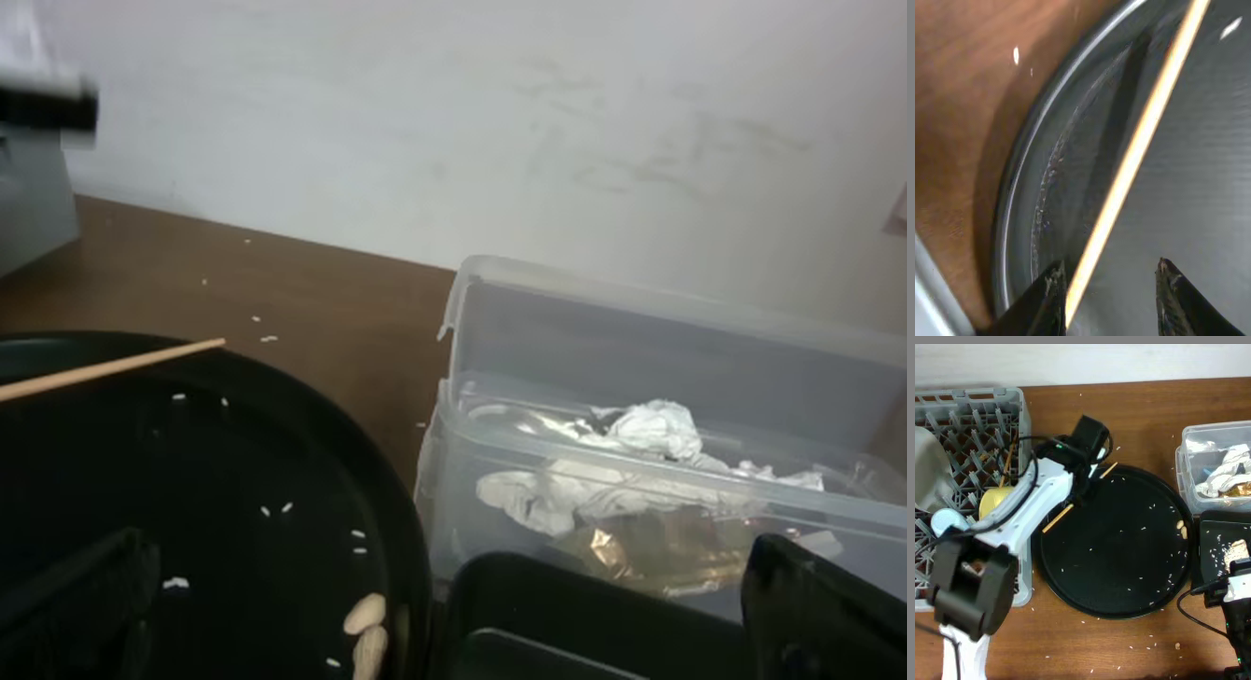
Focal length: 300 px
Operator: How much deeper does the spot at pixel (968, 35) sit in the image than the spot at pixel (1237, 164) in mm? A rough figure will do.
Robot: 22
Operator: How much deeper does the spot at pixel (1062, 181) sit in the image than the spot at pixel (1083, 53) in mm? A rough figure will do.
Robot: 28
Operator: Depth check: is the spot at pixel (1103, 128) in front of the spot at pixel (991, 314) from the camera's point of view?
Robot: yes
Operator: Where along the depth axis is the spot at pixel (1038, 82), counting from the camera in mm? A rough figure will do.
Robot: 167
